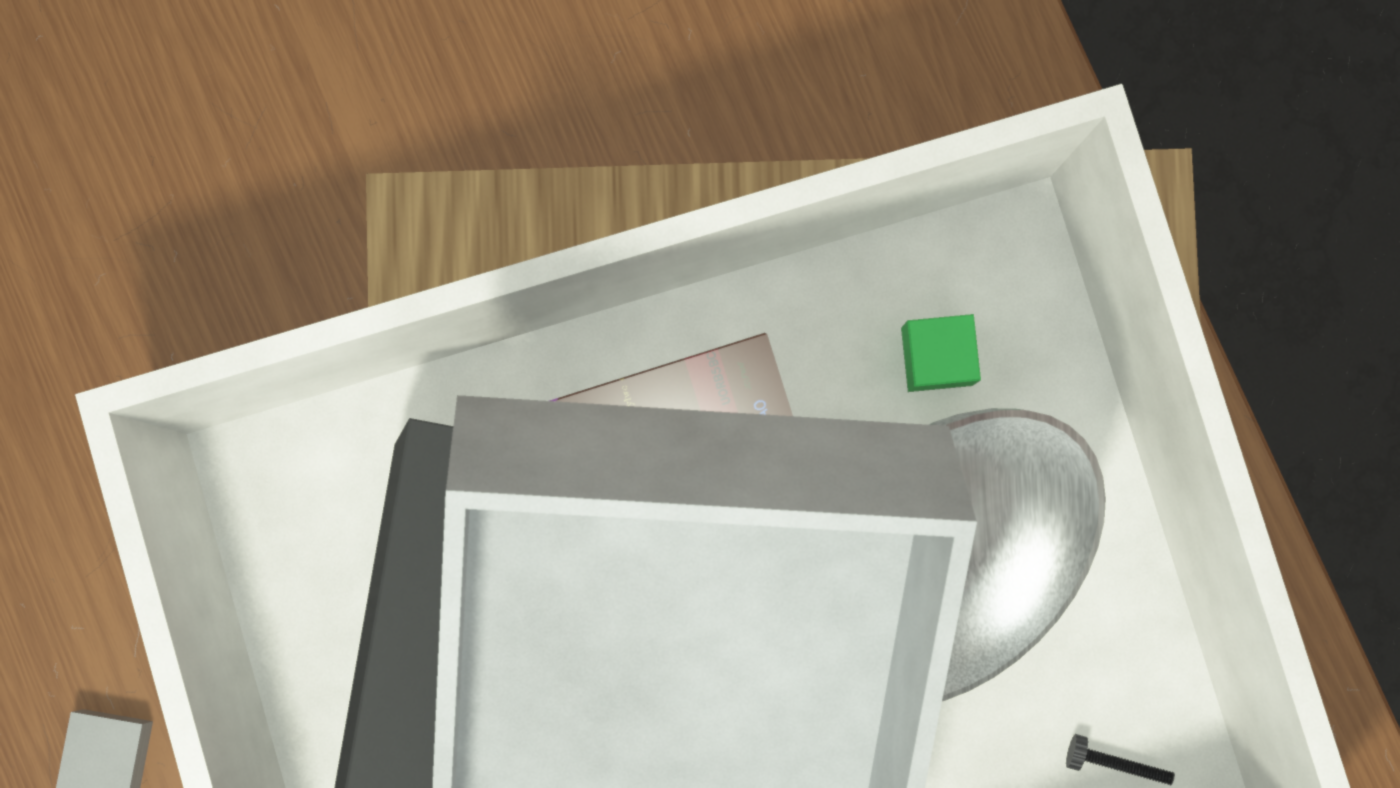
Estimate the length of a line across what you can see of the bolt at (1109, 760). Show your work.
True size ≈ 4.6 cm
Edge pixels: (1068, 750), (1174, 776)
Size in the image = sqrt((1174 - 1068)^2 + (776 - 750)^2) = 109 px
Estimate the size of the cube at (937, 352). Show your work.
True size ≈ 3.0 cm
Edge pixels: (904, 356), (977, 349)
Size in the image = sqrt((977 - 904)^2 + (356 - 349)^2) = 73 px
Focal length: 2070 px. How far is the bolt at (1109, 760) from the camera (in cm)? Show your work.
Depth = focal length * true size / size in the image = 2070 * 4.6 / 109 = 87.4 cm
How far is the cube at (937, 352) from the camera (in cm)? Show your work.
Depth = focal length * true size / size in the image = 2070 * 3.0 / 73 = 85.1 cm
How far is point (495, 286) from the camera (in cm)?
75.6
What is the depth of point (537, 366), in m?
0.87
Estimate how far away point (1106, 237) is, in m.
0.81
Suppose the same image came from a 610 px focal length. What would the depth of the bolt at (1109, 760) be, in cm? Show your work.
Depth = focal length * true size / size in the image = 610 * 4.6 / 109 = 25.7 cm
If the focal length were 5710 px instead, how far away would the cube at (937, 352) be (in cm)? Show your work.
Depth = focal length * true size / size in the image = 5710 * 3.0 / 73 = 234.7 cm
